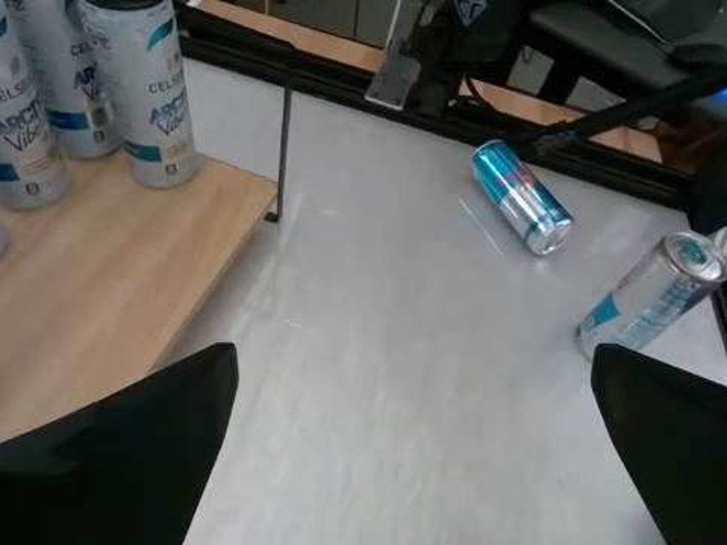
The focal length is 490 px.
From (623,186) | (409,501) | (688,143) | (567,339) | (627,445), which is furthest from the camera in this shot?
(688,143)

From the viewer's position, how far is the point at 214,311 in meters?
0.410

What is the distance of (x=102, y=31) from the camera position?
310 mm

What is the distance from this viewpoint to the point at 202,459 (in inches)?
3.53

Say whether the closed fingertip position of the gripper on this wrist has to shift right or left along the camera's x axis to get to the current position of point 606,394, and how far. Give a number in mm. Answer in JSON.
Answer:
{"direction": "right", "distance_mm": 39}

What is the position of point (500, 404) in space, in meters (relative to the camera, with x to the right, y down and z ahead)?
(0.114, 0.110, 0.405)

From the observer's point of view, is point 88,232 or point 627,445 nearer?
point 627,445

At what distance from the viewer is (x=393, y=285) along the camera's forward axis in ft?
1.519

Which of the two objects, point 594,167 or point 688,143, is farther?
point 688,143

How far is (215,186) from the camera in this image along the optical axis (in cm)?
43.4

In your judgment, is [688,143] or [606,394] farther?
[688,143]

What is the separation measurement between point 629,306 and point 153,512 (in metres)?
0.412

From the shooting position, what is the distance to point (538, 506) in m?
0.359

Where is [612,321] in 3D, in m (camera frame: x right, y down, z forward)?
(0.214, 0.042, 0.417)

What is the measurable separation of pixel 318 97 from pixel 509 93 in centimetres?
29.2

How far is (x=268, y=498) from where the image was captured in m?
0.327

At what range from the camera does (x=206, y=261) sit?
0.385 metres

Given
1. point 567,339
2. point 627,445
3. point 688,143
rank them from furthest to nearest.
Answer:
1. point 688,143
2. point 567,339
3. point 627,445

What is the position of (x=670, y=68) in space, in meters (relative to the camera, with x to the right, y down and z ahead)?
(0.485, -0.322, 0.768)

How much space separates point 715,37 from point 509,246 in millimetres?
673

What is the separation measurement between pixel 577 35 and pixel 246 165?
1.972ft

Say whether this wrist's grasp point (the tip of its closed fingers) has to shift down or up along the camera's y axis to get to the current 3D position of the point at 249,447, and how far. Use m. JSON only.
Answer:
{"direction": "down", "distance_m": 0.104}

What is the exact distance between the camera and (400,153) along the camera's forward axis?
23.28 inches

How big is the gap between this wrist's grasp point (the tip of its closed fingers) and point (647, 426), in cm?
4.7

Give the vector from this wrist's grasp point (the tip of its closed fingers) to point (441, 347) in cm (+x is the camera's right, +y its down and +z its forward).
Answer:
(5.8, 4.6, 32.1)

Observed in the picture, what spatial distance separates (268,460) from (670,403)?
1.009 ft

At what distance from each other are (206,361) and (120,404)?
0.021m
